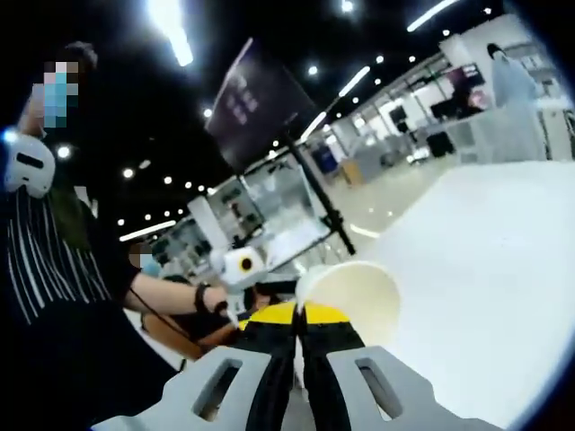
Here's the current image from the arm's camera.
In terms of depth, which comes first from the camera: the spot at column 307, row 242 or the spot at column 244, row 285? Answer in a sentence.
Between the spot at column 307, row 242 and the spot at column 244, row 285, the one that comes first in depth is the spot at column 244, row 285.
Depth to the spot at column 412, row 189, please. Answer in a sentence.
The spot at column 412, row 189 sits 3.10 m from the camera.
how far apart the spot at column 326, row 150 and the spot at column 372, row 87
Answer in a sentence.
The spot at column 372, row 87 lies at a distance from the spot at column 326, row 150 of about 2.57 m.
